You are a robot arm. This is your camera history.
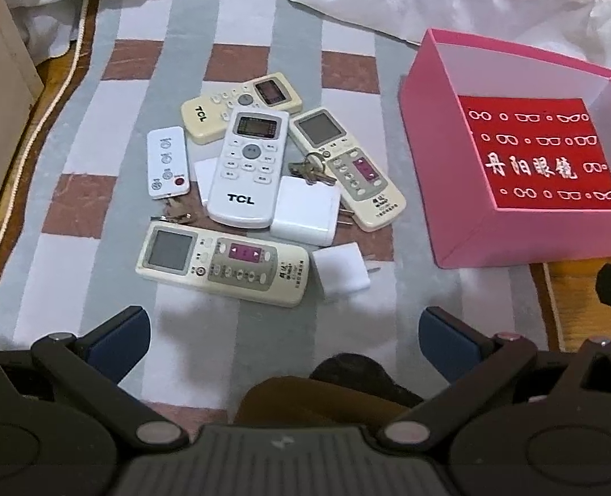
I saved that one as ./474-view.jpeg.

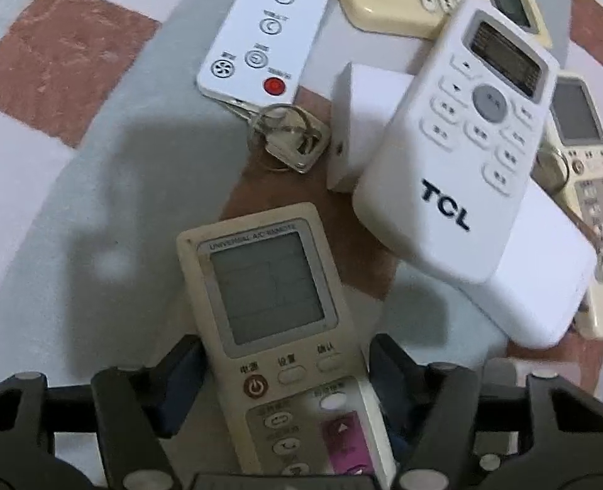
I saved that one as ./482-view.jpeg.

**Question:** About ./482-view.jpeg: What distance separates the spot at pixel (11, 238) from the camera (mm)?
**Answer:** 160 mm

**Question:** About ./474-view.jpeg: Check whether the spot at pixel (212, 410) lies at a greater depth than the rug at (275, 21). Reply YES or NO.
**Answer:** NO

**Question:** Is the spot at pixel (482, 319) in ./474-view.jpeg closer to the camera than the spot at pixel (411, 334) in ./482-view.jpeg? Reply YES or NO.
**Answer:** NO

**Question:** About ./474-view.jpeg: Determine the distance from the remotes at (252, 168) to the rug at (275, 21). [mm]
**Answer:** 246 mm

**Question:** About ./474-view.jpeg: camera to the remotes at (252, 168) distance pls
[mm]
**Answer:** 358 mm

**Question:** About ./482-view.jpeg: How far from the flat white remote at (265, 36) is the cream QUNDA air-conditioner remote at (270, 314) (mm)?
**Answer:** 121 mm

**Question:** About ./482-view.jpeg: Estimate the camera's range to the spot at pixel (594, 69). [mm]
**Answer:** 247 mm

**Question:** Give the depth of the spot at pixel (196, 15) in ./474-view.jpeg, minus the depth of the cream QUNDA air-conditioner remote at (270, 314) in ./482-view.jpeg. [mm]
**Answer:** 320 mm

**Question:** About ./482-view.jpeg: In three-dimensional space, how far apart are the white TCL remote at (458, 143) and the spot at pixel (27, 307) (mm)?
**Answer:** 171 mm

